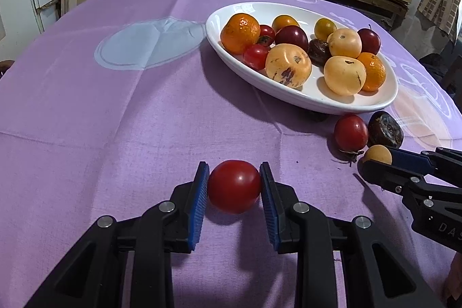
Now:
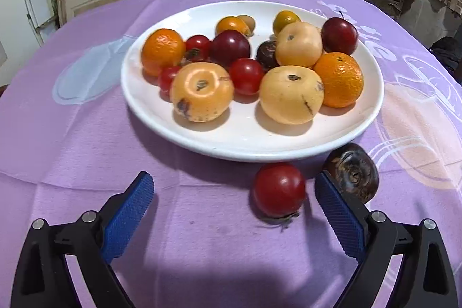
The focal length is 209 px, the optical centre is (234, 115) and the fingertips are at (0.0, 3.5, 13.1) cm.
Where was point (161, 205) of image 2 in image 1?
[269, 150]
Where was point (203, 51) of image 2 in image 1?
[273, 38]
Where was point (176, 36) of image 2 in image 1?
[255, 21]
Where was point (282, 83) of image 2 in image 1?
[343, 64]
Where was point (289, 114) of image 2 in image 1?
[347, 85]
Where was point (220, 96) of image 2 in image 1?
[308, 69]
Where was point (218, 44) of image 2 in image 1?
[287, 34]
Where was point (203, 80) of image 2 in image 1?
[297, 56]
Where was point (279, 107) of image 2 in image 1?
[340, 80]
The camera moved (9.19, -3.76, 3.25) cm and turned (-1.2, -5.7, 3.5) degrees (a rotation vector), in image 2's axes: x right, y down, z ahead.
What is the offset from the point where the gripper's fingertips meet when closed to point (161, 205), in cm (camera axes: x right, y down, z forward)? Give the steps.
In image 1: (269, 150)
Lens distortion: large, but it mostly cancels out here
With the camera's turn undone = (269, 150) rotated by (1.2, 5.7, -3.5) degrees = (293, 143)
Disparity in x = 293 - 161 = 132 px
Pixels from centre = 293 - 234 = 59 px
Depth = (focal length · move right - pixels from centre · move ahead) / disparity = (209 · 9.19 - 59 · 3.25) / 132 = (1920.71 - 191.75) / 132 = 1728.96 / 132 = 13.1 cm
Right of the camera ≈ -5.1 cm
Down from the camera ≈ 6.4 cm
From the fingertips = (right, down, depth) - fingertips = (-5.1, 6.4, 13.1) - (0.0, 3.5, 13.1) = (-5.1, 2.9, 0.0) cm
Between the fingers? no
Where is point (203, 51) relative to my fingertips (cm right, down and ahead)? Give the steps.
In image 1: (273, 38)
Lens distortion: small
With the camera's turn undone = (273, 38) rotated by (1.2, 5.7, -3.5) degrees = (290, 28)
Disparity in x = 290 - 203 = 87 px
Pixels from centre = 290 - 234 = 56 px
Depth = (focal length · move right - pixels from centre · move ahead) / disparity = (209 · 9.19 - 56 · 3.25) / 87 = (1920.71 - 182) / 87 = 1738.71 / 87 = 20.0 cm
Right of the camera ≈ -3.1 cm
Down from the camera ≈ -6.4 cm
From the fingertips = (right, down, depth) - fingertips = (-3.1, -6.4, 20.0) - (0.0, 3.5, 13.1) = (-3.1, -9.9, 6.9) cm
Between the fingers? no
